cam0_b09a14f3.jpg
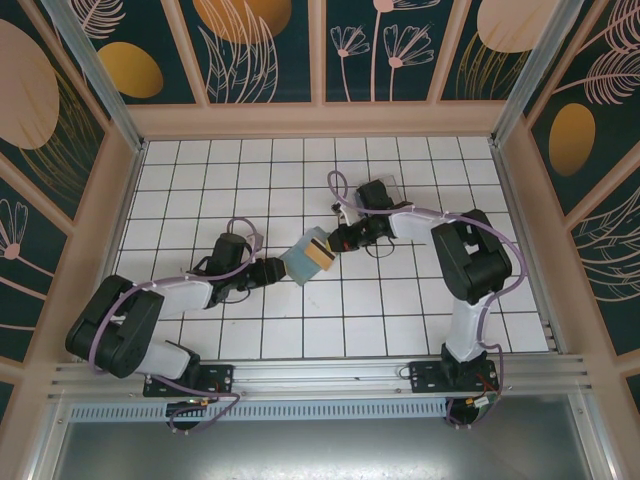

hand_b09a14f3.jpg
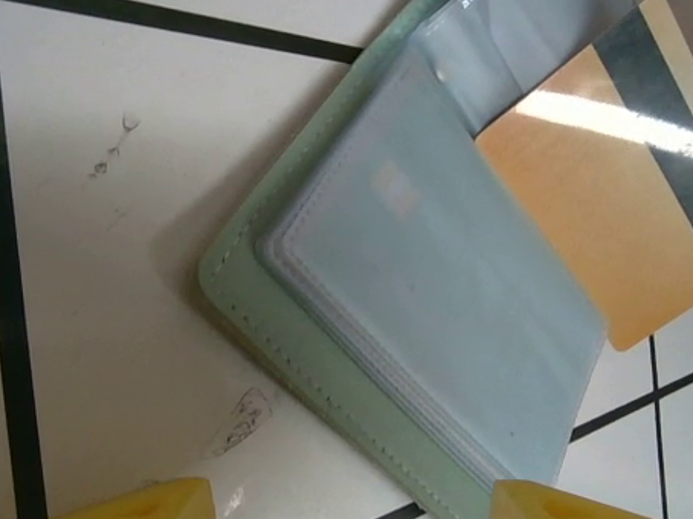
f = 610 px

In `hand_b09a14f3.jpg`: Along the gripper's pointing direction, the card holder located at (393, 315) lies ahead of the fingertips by 1.4 in.
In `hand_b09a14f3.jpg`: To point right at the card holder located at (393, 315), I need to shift 0.3 in to the right and 0.6 in up.
